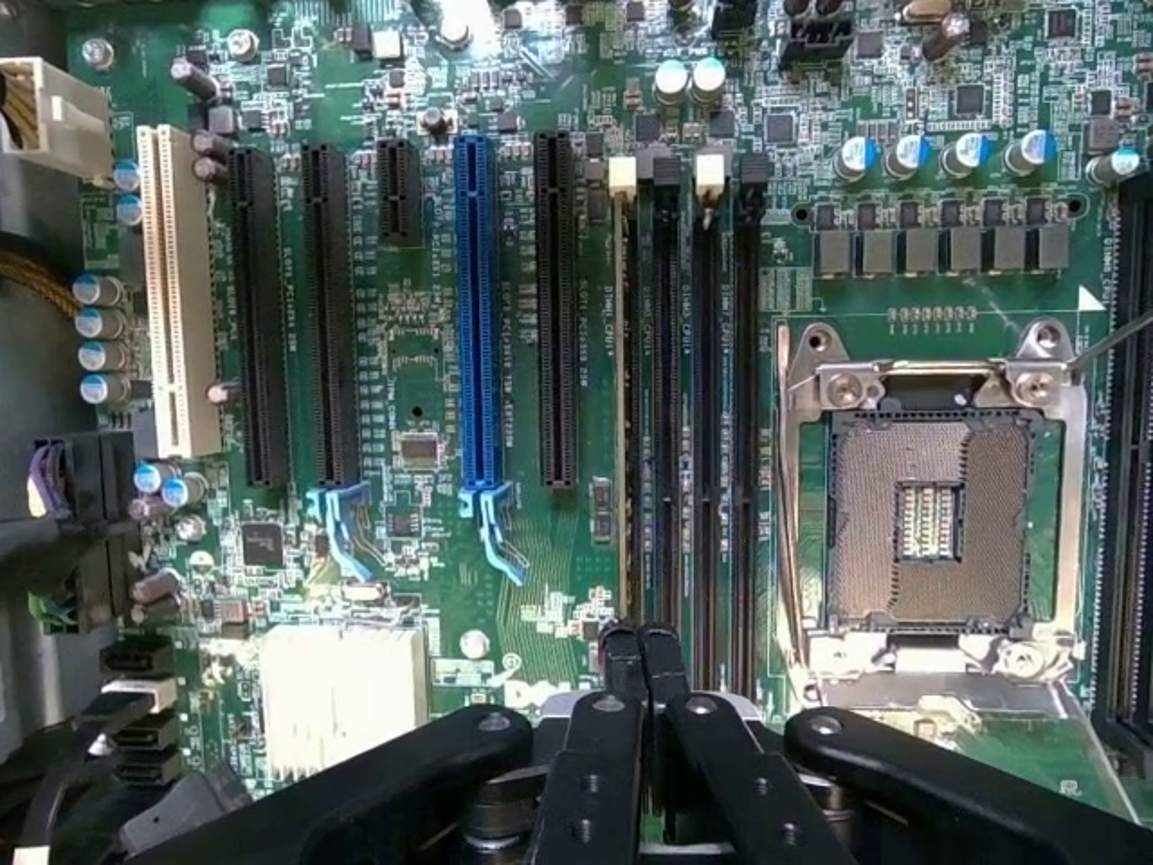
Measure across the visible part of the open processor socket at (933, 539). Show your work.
Physical span ≈ 8.1 cm
Endpoints: (931, 361), (936, 674)
Span in the image = √((936 − 931)² + (674 − 361)²) = 313 px
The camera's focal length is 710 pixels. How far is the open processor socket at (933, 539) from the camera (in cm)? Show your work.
Depth = focal length × physical span / span in the image = 710 × 8.1 / 313 = 18.4 cm
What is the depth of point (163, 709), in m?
0.209
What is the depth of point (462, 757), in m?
0.092
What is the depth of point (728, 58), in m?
0.178
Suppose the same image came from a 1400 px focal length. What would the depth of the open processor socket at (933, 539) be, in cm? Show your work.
Depth = focal length × physical span / span in the image = 1400 × 8.1 / 313 = 36.2 cm
